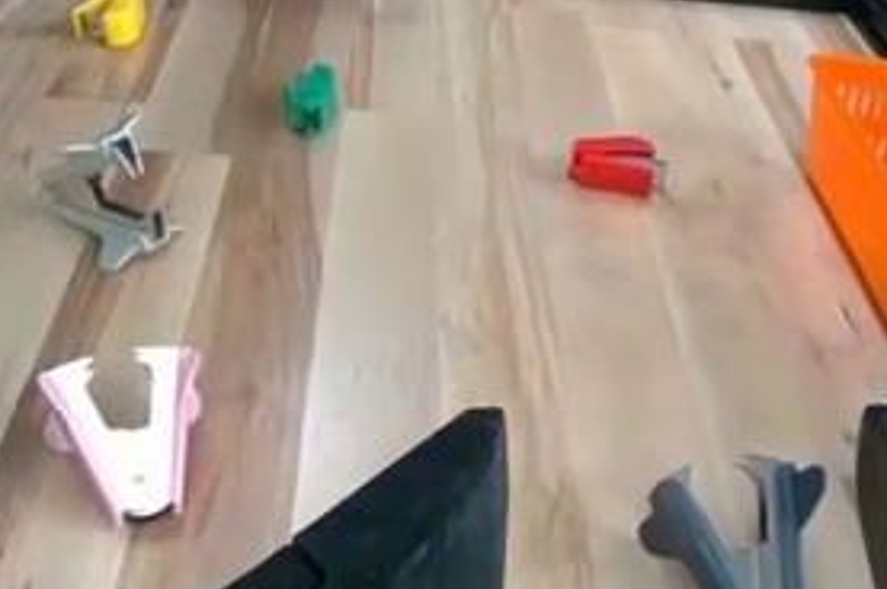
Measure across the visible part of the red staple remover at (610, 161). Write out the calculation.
True span ~ 4.3 cm
Edges: (571, 154), (665, 171)
Span in pixels = sqrt((665 - 571)**2 + (171 - 154)**2) = 96 px
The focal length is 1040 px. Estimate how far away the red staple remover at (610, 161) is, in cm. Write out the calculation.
Distance = focal length * true span / span in pixels = 1040 * 4.3 / 96 = 46.6 cm
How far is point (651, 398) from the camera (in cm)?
37.2
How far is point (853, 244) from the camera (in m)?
0.45
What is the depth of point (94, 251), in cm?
38.8
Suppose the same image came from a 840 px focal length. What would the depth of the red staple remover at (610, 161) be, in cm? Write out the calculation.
Distance = focal length * true span / span in pixels = 840 * 4.3 / 96 = 37.6 cm
